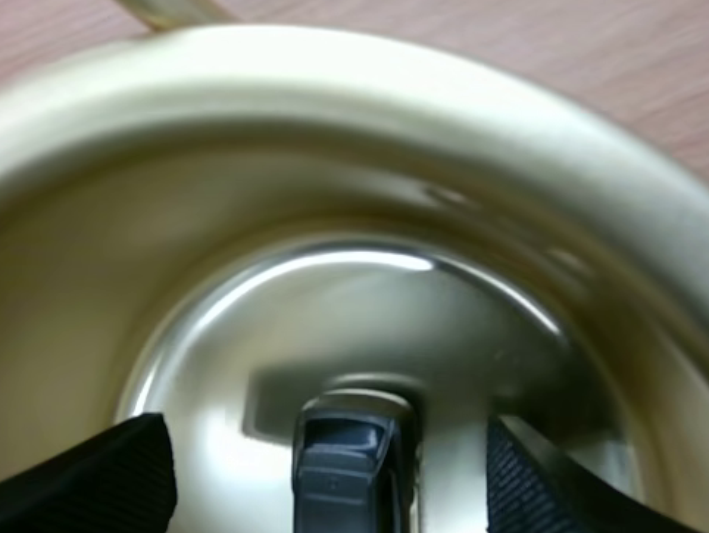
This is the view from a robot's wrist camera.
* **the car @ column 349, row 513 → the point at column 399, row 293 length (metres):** 0.047
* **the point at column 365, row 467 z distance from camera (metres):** 0.111
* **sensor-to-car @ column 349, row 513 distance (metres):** 0.112
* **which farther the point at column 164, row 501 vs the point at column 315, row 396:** point at column 315, row 396
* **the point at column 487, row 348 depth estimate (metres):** 0.123
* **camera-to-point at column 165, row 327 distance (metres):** 0.141
